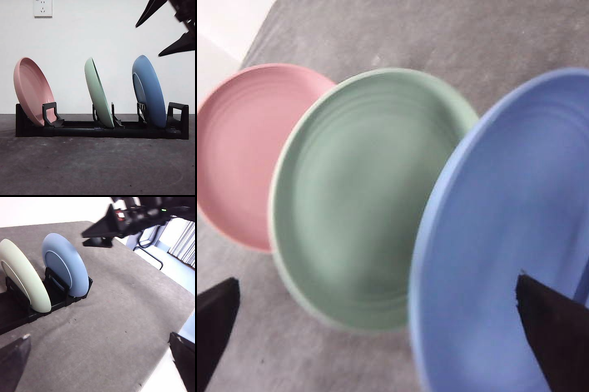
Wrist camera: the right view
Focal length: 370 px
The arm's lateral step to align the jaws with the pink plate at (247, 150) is 141 millimetres to the left.
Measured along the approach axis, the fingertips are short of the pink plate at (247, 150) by 294 millimetres.
